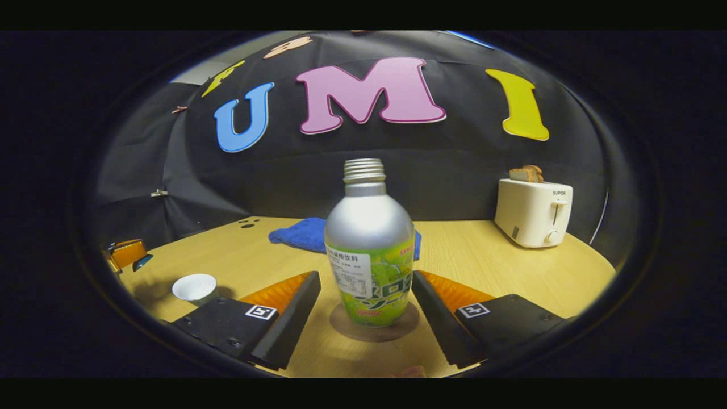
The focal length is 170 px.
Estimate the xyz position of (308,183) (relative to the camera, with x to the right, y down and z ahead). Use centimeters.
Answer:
(-15.8, -11.4, 46.7)

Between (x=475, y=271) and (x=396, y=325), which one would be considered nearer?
(x=396, y=325)

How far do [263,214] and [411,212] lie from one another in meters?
0.528

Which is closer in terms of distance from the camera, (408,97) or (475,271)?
(475,271)

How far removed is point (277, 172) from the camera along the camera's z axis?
0.464m

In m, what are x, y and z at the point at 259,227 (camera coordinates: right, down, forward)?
(-0.333, 0.034, 0.471)

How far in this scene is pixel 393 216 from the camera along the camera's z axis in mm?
101

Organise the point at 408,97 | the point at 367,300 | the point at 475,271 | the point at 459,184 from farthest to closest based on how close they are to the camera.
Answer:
the point at 459,184 → the point at 408,97 → the point at 475,271 → the point at 367,300

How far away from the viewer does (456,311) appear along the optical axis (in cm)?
6.8

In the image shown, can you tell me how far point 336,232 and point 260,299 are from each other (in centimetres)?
7.4

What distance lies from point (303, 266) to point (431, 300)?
227 millimetres

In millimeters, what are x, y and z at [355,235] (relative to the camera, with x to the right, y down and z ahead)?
(-4, 11, 95)

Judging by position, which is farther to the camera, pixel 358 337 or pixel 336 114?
pixel 336 114

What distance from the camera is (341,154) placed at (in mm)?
403

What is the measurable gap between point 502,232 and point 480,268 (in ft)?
0.666

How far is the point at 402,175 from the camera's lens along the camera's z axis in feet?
1.331

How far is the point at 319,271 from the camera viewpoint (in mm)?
249

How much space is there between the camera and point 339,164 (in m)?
0.419

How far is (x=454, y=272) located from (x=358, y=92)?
0.463 metres

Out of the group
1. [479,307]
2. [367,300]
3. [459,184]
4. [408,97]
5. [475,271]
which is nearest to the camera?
[479,307]

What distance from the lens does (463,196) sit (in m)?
0.395

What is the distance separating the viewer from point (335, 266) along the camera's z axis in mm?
110

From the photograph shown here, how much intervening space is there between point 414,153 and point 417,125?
3.18 inches
